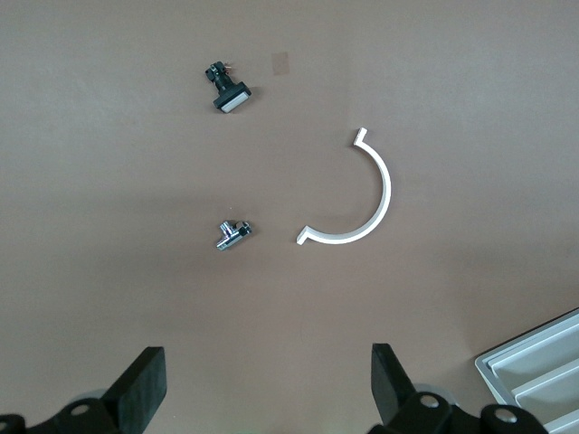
Between pixel (428, 407) and pixel (316, 369), which is nearer the lens?
Answer: pixel (428, 407)
Give me the range from the camera to pixel (213, 179).
Answer: approximately 0.535 meters
From the camera, how far is pixel (392, 15)?
Answer: approximately 0.474 meters
